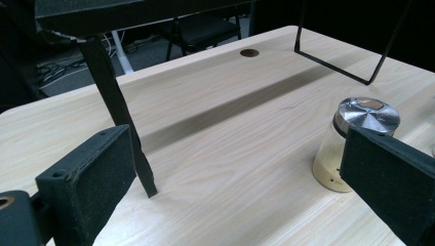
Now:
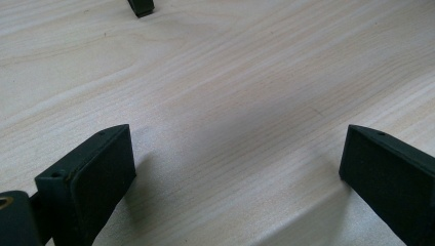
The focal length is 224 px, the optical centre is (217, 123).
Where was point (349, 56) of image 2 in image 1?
[253, 214]
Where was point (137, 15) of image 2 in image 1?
[148, 196]
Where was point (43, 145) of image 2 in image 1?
out of view
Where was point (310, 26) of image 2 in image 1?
[235, 196]
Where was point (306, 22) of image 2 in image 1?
[233, 193]
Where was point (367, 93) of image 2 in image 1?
[260, 236]
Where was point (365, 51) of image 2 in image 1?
[262, 210]
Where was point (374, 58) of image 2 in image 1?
[266, 214]
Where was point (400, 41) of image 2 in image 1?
[279, 202]
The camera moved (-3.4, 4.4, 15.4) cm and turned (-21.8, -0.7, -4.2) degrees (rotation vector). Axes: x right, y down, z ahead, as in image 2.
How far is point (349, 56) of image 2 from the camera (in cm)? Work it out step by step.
In image 1: (253, 214)
Lens distortion: small
Corrected for the turn = (253, 214) rotated by (21.8, 0.7, 4.2) degrees = (250, 127)
Shift in x = 250 - 349 = -99 px
Pixels from centre = 250 - 217 = 33 px
Depth = (focal length * move right - pixels from centre * move ahead) / shift = (224 * (-3.4) - 33 * 15.4) / (-99) = (-761.6 - 508.2) / (-99) = -1269.8 / (-99) = 12.8 cm
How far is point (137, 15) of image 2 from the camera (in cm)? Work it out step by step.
In image 1: (148, 196)
Lens distortion: small
Corrected for the turn = (148, 196) rotated by (21.8, 0.7, 4.2) degrees = (152, 103)
Shift in y = 103 - 15 = 88 px
Pixels from centre = 103 - 123 = -20 px
Depth = (focal length * move down - pixels from centre * move ahead) / shift = (224 * 4.4 - (-20) * 15.4) / 88 = (985.6 - (-308)) / 88 = 1293.6 / 88 = 14.7 cm
